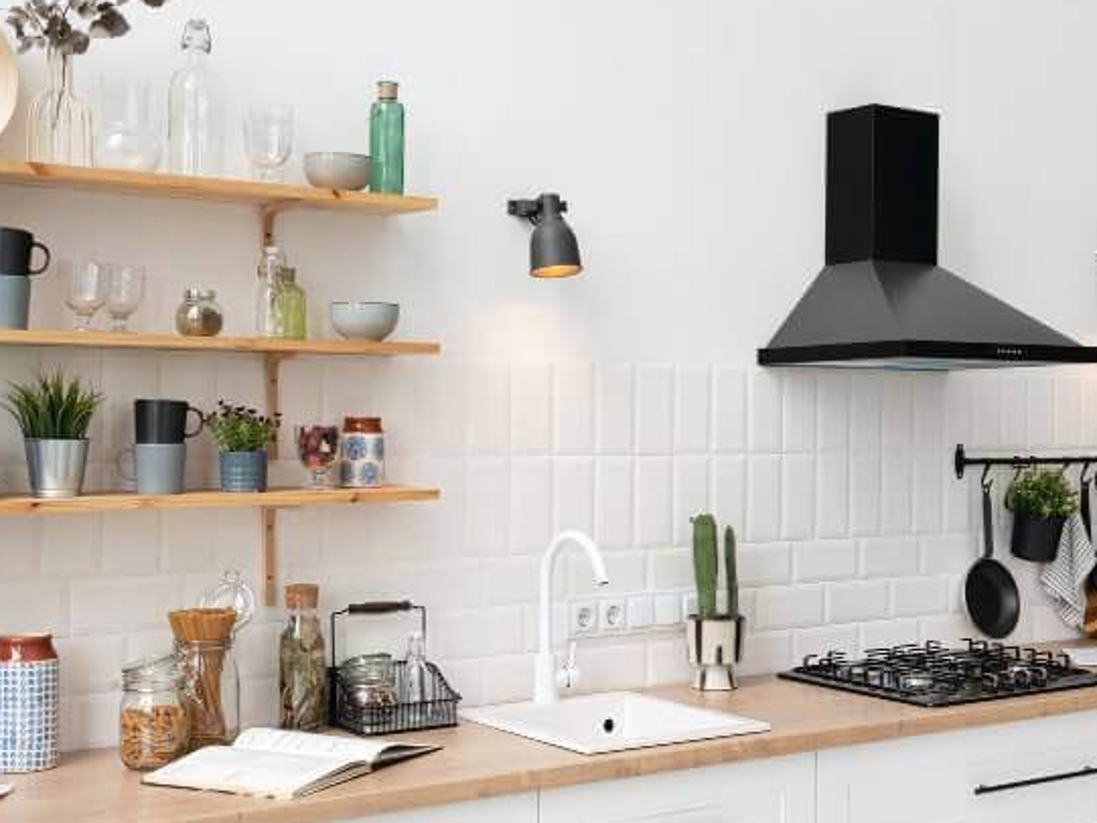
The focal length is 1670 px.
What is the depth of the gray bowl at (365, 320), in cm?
294.1
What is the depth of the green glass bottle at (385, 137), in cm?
295.7
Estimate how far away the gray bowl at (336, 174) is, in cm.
286.5
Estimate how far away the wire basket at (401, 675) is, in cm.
304.7
